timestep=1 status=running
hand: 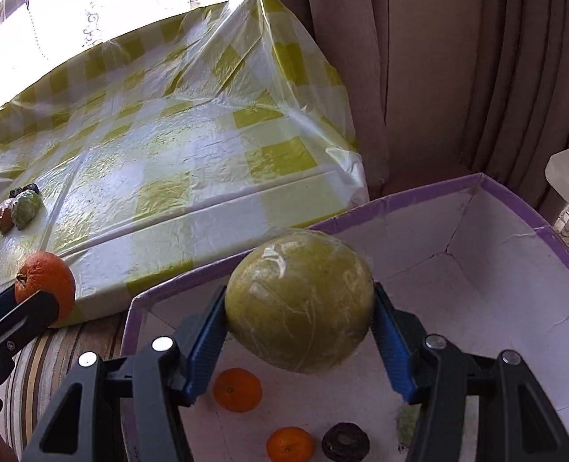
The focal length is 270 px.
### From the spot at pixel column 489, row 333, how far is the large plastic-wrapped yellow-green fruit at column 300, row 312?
Around 24.1 cm, point to point.

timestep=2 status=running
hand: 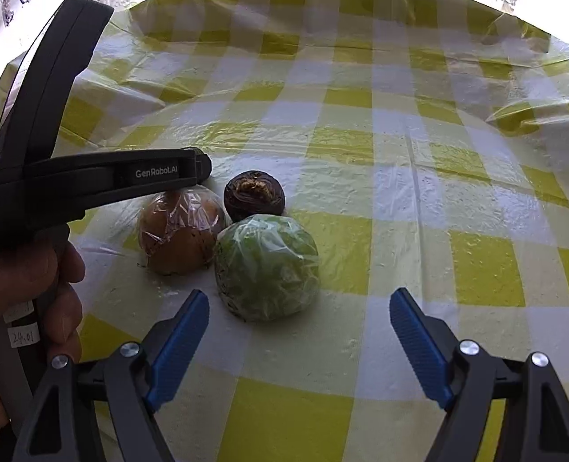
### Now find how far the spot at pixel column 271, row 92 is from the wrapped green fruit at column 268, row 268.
About 27.0 cm, straight-line.

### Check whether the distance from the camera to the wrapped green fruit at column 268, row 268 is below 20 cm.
Yes

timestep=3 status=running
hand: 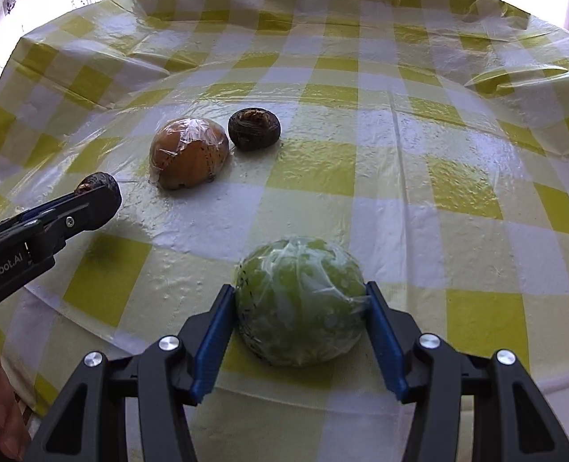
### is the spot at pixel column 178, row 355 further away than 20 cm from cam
No

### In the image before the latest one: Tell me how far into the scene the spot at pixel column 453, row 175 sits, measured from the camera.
19.6 cm or so.

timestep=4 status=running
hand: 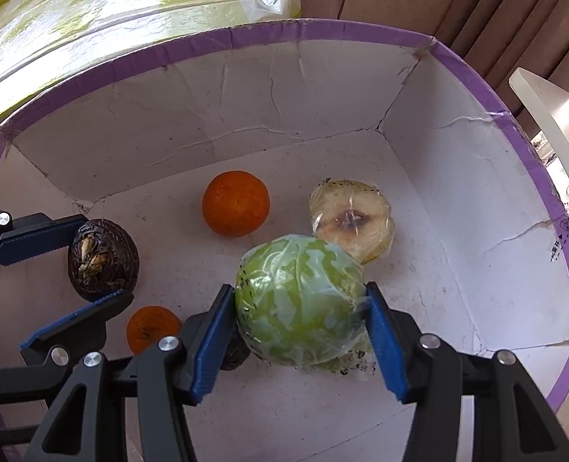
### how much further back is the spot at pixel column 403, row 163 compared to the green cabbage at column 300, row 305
Roughly 13.6 cm.

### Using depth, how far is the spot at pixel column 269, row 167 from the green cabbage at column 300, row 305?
They're about 14.6 cm apart.

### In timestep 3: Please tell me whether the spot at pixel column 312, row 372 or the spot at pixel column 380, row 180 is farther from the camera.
I'd go with the spot at pixel column 380, row 180.

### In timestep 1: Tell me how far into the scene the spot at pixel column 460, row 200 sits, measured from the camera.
Close to 20.4 cm.

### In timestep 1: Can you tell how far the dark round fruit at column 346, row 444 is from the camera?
Depth: 15.9 cm.

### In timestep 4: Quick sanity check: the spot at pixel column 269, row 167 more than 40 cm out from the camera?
No

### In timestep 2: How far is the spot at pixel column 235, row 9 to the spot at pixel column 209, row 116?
It's about 23.2 cm.

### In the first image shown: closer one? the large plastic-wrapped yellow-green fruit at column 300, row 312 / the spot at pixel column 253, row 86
The large plastic-wrapped yellow-green fruit at column 300, row 312, I think.

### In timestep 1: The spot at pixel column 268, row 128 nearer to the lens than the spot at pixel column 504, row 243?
No

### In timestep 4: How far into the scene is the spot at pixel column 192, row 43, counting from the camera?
It's about 11.2 cm away.

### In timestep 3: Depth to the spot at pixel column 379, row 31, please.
The spot at pixel column 379, row 31 sits about 33.1 cm away.

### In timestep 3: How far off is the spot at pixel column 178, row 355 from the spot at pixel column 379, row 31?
Looks like 47.5 cm.

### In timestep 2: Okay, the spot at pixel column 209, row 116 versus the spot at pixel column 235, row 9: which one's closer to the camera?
The spot at pixel column 209, row 116 is the nearer one.

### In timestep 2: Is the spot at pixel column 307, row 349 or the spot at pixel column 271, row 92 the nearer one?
The spot at pixel column 307, row 349 is closer to the camera.

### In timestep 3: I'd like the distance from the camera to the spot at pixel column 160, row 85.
The camera is 31.4 cm from the spot at pixel column 160, row 85.

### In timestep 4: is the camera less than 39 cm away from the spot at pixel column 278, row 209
Yes

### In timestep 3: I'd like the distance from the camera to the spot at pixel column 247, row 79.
The camera is 28.9 cm from the spot at pixel column 247, row 79.

